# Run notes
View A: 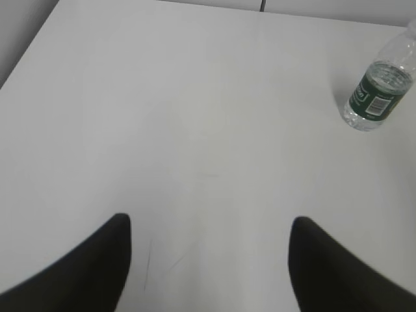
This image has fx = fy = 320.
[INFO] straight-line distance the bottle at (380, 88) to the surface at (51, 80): 467 millimeters
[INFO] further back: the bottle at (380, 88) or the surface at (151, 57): the surface at (151, 57)
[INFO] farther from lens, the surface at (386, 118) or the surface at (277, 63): the surface at (277, 63)
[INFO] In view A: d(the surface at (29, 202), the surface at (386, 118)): 477 millimeters
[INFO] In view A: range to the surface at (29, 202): 362 millimeters
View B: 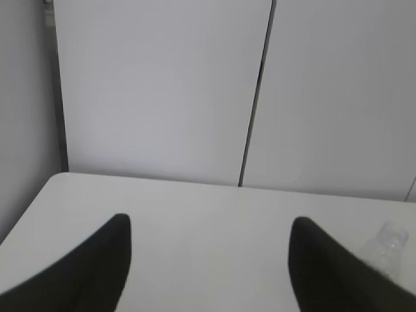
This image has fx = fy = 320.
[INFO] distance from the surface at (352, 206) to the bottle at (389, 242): 108 millimeters
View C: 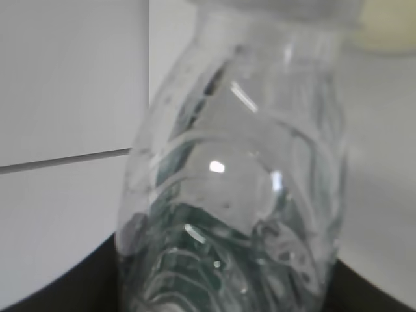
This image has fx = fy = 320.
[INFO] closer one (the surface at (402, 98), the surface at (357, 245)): the surface at (402, 98)
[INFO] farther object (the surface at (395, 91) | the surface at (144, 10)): the surface at (144, 10)
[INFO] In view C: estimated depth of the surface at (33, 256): 365 millimeters
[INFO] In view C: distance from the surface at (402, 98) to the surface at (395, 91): 6 millimeters
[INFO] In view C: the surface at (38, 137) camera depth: 341 millimeters
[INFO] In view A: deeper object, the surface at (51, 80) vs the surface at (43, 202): the surface at (51, 80)
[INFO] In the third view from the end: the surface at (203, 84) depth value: 513 millimeters
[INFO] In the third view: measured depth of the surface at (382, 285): 221 millimeters
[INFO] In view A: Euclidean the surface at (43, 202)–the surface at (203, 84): 284 millimeters
